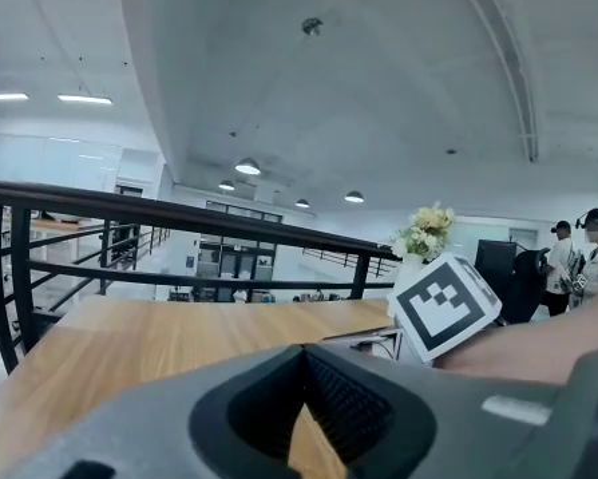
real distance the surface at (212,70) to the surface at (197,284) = 11 ft
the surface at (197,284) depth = 2 ft
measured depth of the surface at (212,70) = 8 ft
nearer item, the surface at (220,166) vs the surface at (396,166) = the surface at (396,166)
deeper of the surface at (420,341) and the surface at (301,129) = the surface at (301,129)
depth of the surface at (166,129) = 8 ft
